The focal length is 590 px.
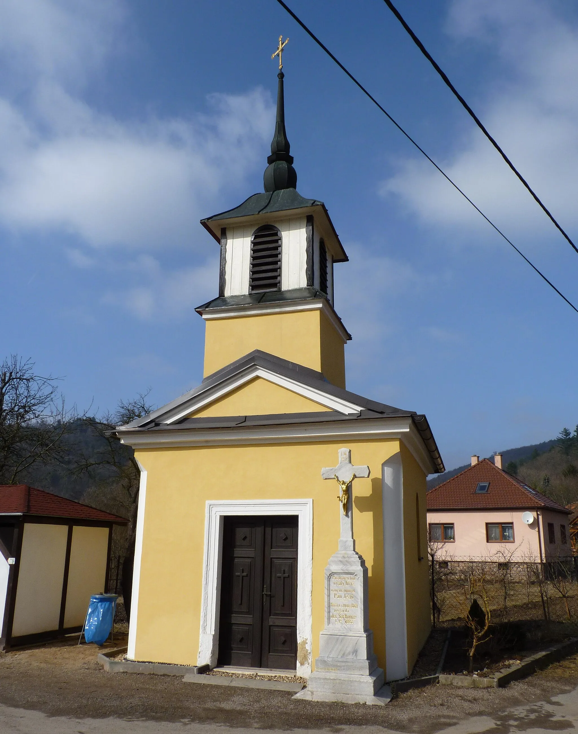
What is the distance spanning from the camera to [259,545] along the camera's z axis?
9.23 m

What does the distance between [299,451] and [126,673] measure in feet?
13.9

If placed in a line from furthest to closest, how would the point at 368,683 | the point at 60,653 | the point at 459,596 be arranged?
the point at 459,596 → the point at 60,653 → the point at 368,683

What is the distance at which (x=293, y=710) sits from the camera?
701cm

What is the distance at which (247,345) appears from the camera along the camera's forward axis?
11984mm

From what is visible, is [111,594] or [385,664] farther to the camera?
[111,594]

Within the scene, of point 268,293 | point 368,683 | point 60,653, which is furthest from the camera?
point 268,293

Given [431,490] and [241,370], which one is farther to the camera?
[431,490]

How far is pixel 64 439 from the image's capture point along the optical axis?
22750mm

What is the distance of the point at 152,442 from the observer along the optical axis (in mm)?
9977

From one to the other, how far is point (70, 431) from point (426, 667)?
16357 mm

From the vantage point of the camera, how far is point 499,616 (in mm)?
14680

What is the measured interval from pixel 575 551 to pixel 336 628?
27310 millimetres

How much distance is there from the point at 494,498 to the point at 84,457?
21045 mm

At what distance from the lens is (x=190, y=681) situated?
832 cm

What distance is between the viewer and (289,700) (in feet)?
24.3

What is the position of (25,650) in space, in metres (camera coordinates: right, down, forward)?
(-4.80, 5.16, 10.68)

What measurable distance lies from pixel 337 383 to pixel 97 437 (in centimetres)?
1300

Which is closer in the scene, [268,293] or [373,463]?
[373,463]

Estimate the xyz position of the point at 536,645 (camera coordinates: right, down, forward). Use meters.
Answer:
(4.51, 5.06, 10.66)

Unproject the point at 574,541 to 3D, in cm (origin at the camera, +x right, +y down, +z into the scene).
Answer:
(1670, 1018, 3422)

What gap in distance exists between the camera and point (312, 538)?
8805 mm

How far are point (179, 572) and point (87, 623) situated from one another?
9.91 feet
